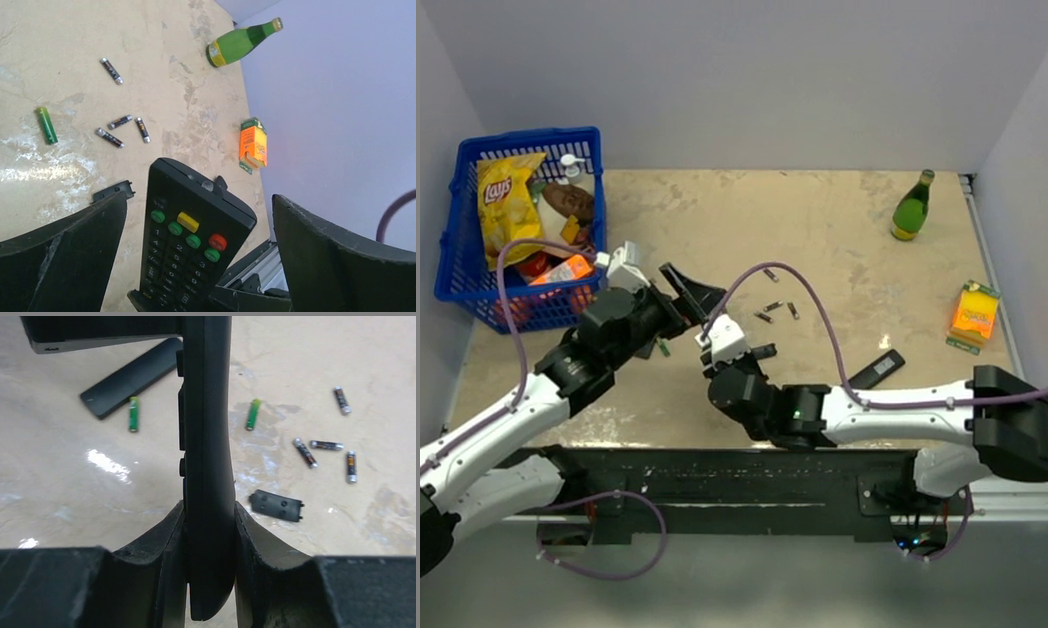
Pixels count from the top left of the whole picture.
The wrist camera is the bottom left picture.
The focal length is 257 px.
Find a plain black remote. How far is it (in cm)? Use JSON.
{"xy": [133, 378], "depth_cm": 31.0}
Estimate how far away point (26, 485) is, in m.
0.266
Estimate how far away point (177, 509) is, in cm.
12.7
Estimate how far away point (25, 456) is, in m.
0.275
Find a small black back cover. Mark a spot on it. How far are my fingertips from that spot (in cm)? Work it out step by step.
Where the fingertips would meet: at (210, 506), depth ≈ 14.9 cm
Small black back cover: at (277, 505), depth ≈ 29.9 cm
Ahead = object depth − fingertip depth = 29.9 − 14.9 = 15.0 cm
Right of the fingertips ≈ 7.7 cm
Down from the fingertips ≈ 1.7 cm
Straight-line distance = √(ahead² + right² + down²) = √(15.0² + 7.7² + 1.7²) = 16.9 cm
